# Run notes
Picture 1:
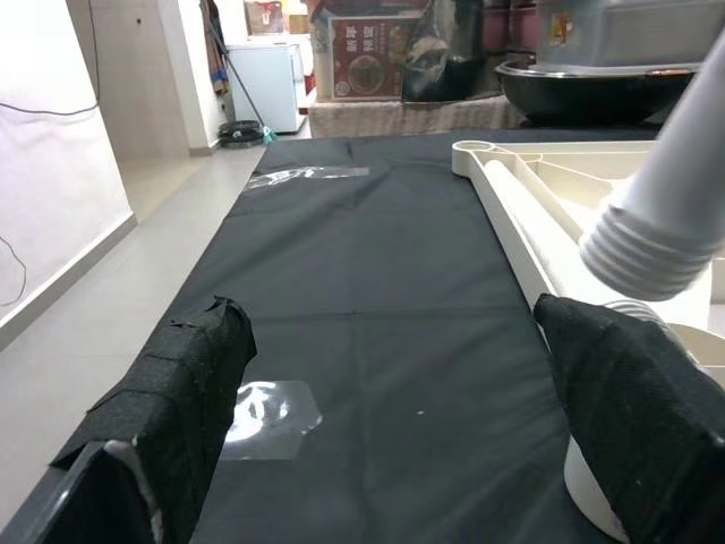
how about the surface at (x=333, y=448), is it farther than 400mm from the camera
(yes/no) No
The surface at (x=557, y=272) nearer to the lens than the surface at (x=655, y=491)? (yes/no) No
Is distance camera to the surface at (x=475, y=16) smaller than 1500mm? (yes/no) Yes
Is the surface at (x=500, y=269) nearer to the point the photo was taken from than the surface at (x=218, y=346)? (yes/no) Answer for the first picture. No
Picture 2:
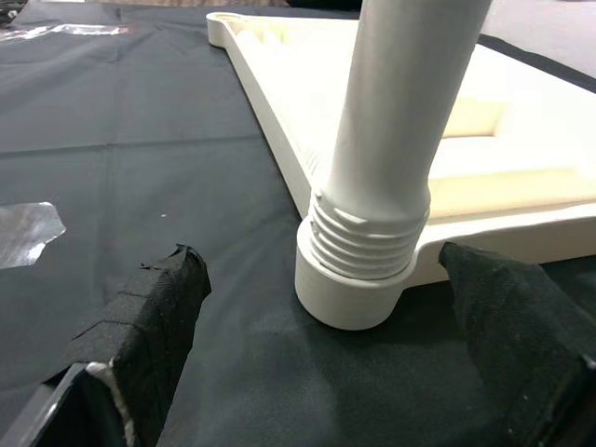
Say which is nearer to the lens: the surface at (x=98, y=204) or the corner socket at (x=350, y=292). Pretty sure it's the corner socket at (x=350, y=292).
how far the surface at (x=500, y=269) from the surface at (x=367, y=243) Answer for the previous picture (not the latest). approx 123mm
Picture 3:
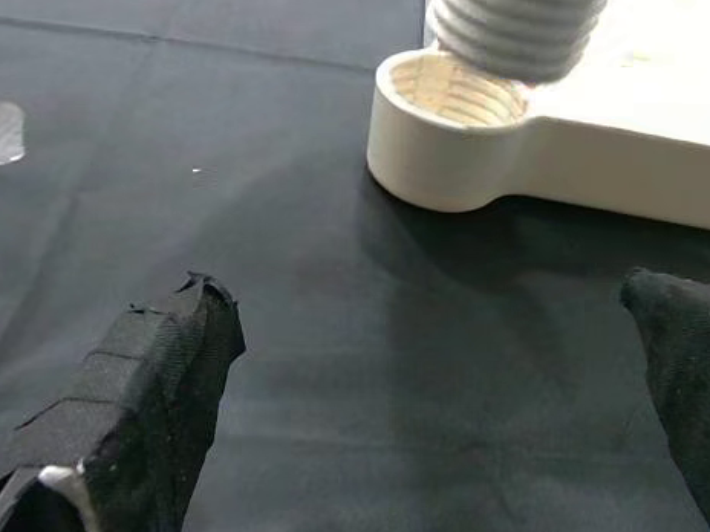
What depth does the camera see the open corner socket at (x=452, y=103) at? 223mm.
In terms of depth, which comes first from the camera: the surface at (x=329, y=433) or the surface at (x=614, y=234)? The surface at (x=329, y=433) is nearer the lens.
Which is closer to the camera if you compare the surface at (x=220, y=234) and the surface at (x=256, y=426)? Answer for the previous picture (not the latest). Pretty sure it's the surface at (x=256, y=426).
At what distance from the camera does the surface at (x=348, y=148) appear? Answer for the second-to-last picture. I'd say 126mm.
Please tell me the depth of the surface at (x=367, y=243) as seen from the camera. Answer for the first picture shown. 430mm from the camera.
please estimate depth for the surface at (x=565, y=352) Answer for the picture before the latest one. 61mm or so.
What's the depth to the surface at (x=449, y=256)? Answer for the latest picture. It's roughly 193mm from the lens.
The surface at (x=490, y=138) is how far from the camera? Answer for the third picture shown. Its depth is about 187mm.
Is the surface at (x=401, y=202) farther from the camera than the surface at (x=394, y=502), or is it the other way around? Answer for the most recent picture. The surface at (x=401, y=202) is farther.
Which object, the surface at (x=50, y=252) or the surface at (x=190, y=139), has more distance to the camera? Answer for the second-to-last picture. The surface at (x=190, y=139) sits farther back.
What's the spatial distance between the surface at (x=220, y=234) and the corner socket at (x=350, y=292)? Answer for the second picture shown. Estimated: 97mm.
